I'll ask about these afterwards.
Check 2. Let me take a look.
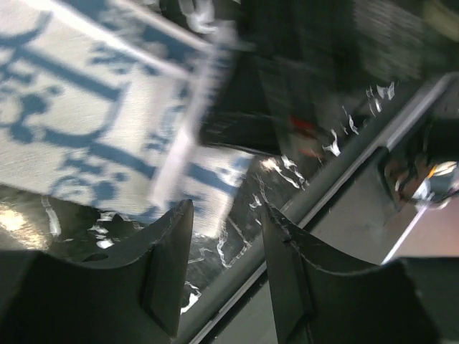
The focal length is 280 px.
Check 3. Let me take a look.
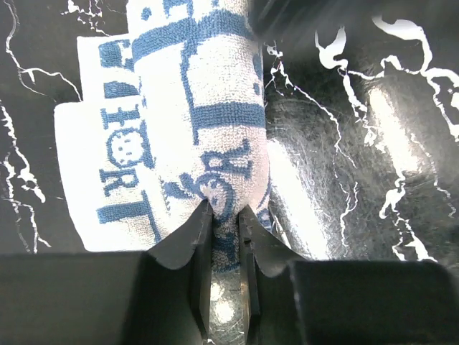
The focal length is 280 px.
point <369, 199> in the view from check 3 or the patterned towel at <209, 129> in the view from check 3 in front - the patterned towel at <209, 129> in the view from check 3
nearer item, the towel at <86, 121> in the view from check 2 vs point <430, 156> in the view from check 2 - the towel at <86, 121> in the view from check 2
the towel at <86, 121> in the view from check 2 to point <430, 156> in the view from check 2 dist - 39.4 centimeters
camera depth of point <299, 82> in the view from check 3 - 17.8 centimeters
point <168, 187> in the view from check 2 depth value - 20.3 centimeters
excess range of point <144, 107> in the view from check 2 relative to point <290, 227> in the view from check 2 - 9.2 centimeters
